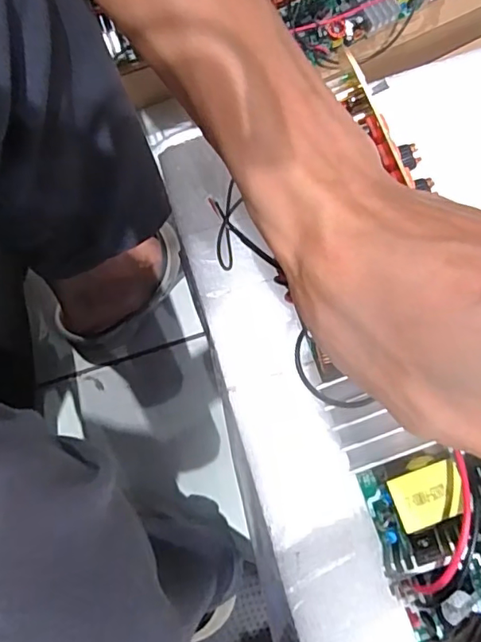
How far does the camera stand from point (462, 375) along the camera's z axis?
0.13 metres

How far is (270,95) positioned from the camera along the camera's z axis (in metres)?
0.16

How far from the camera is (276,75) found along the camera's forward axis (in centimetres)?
16.2

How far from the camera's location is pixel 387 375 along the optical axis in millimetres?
154

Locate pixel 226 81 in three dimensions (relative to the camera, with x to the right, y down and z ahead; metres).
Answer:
(-0.004, -0.077, 0.159)

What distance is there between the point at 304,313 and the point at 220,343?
9.8cm

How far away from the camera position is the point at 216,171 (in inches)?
10.73

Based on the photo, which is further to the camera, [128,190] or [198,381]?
[198,381]

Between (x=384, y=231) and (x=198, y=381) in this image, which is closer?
(x=384, y=231)

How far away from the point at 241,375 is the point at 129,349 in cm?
35.2

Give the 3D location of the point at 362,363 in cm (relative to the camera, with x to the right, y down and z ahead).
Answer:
(3.7, 1.2, 15.8)

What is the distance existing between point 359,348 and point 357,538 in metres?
0.13

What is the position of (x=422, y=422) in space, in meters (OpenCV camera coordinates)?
(0.054, 0.028, 0.155)

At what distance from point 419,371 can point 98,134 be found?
0.724 feet

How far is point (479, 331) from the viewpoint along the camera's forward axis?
129 mm

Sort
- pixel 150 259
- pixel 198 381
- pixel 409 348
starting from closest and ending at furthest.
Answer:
pixel 409 348 → pixel 150 259 → pixel 198 381

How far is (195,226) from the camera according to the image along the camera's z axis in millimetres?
270

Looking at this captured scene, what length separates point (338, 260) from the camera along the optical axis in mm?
154

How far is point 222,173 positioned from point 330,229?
12.9 cm

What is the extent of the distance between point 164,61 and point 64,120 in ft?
0.31

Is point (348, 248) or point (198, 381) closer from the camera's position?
point (348, 248)

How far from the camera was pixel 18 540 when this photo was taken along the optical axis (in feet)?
0.40

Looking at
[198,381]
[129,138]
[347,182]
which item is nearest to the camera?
[347,182]
